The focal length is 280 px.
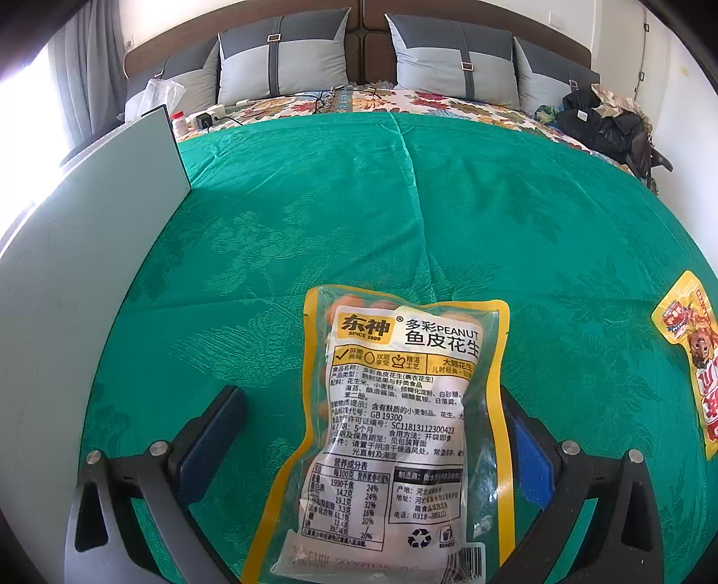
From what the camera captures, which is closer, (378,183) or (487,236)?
(487,236)

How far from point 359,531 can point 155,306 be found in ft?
0.552

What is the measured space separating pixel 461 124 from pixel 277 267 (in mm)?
377

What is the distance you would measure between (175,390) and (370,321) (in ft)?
0.339

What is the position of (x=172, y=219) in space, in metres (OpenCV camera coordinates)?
(-0.174, -0.082, 0.199)

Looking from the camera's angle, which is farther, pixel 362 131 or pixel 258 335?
pixel 362 131

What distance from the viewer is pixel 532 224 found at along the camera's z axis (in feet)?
0.611

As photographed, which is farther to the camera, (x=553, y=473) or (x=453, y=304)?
(x=453, y=304)

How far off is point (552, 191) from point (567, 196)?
22mm

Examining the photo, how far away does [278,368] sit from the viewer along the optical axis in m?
0.120

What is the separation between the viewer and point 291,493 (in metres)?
0.086

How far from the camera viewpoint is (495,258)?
0.161m

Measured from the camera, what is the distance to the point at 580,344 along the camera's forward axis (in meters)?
0.122

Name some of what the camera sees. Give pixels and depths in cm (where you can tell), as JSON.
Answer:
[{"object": "power strip", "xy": [206, 118], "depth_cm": 63.0}, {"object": "plastic bag", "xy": [161, 95]}, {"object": "pale flat board", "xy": [89, 270]}, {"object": "green bedspread", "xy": [449, 216], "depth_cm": 18.6}, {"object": "yellow-and-red snack packet", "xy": [691, 358]}]

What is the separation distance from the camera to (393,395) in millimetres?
95

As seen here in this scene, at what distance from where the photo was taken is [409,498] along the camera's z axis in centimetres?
7.6

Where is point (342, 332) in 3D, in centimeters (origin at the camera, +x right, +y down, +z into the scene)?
(-0.8, 1.0, 11.2)

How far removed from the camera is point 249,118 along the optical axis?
2.050 ft
